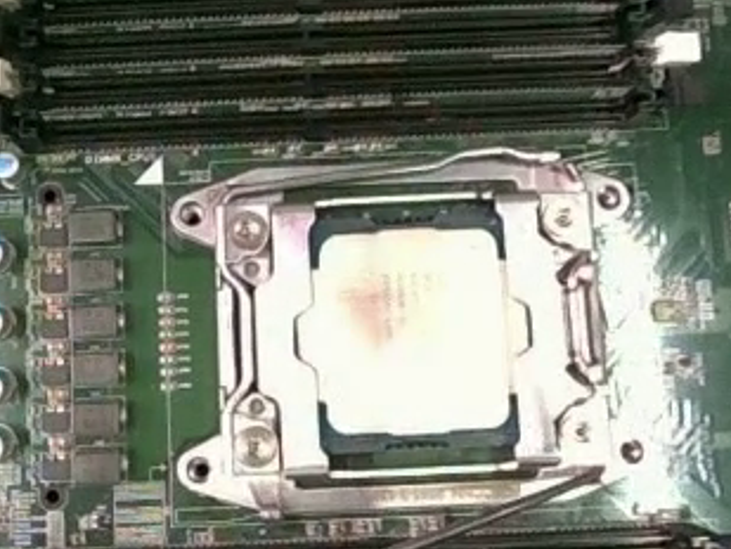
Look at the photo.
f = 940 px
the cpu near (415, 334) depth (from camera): 20.5 centimeters
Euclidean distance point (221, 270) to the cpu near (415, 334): 4.5 centimeters
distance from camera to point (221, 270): 20.7 centimeters
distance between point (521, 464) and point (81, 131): 12.2 centimeters
